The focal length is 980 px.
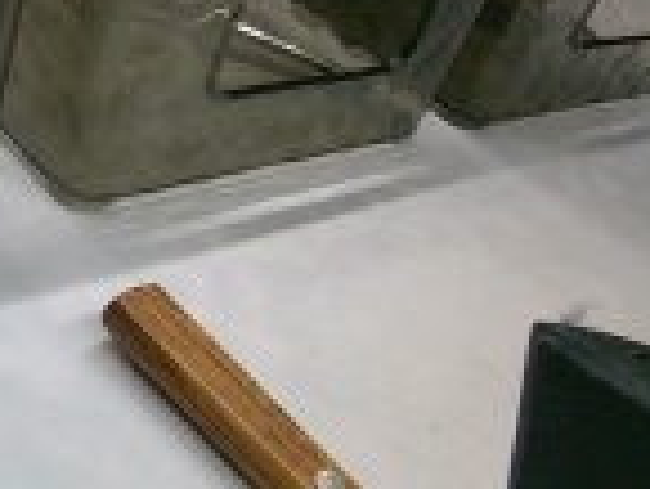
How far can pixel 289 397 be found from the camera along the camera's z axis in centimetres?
22.8

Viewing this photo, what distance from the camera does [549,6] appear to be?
361mm

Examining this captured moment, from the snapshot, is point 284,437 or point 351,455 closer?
point 284,437

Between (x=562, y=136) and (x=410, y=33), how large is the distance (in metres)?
0.11

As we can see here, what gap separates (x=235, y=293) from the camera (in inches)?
9.88

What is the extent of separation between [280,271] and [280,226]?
0.070 feet

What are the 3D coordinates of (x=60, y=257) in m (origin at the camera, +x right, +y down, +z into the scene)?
(-0.065, 0.003, 0.236)

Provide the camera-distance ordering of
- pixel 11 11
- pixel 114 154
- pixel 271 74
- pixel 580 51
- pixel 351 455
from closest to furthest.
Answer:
pixel 11 11, pixel 351 455, pixel 114 154, pixel 271 74, pixel 580 51

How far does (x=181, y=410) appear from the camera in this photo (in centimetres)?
21.0

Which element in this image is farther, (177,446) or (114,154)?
(114,154)

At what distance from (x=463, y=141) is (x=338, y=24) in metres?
0.06

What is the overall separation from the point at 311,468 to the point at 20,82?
0.432 ft

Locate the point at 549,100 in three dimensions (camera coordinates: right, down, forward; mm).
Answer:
(81, -54, 406)

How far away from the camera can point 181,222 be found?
26.8cm

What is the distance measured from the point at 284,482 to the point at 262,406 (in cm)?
1.8

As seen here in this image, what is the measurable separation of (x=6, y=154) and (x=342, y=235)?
9.9 centimetres

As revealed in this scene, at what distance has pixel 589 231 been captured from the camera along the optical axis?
0.35m

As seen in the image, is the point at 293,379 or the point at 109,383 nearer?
the point at 109,383

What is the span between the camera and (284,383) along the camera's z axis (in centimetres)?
23.1

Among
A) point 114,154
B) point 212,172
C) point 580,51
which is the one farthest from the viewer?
point 580,51

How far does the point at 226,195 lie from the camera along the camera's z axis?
28.7 cm

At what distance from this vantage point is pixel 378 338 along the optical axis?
25.8 cm

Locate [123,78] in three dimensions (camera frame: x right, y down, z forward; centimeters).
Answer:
(-4.9, -4.0, 23.5)
